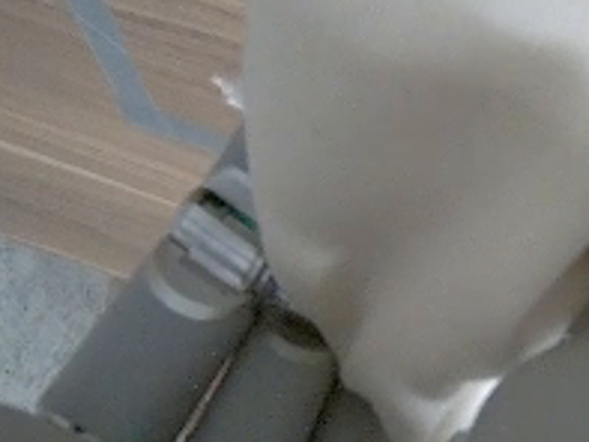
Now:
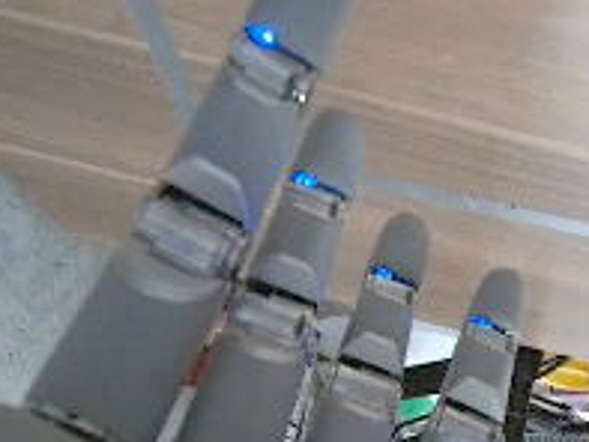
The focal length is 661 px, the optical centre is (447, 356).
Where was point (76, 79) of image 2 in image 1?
out of view
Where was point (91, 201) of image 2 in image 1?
[12, 191]
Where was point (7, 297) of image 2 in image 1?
out of view
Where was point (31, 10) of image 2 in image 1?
out of view
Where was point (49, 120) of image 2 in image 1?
out of view
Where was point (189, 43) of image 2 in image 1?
out of view
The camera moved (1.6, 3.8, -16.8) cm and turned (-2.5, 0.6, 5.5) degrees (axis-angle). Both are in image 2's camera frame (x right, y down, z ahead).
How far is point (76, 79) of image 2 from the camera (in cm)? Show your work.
Match in image 1: out of view, so can't triangulate
Depth ≈ 44.5 cm
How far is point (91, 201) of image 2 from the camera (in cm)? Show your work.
Match in image 1: (12, 191)
Lens distortion: small, but non-square pixels can throw off triangulation
Depth ≈ 62.4 cm
